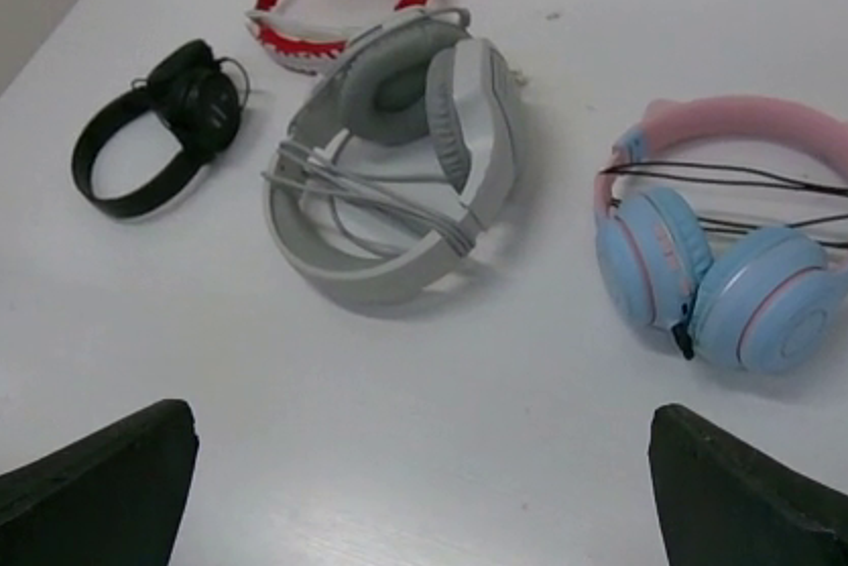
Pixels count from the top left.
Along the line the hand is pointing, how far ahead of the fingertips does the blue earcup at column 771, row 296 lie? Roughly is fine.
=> Roughly 20 centimetres.
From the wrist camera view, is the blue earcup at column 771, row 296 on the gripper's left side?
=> No.
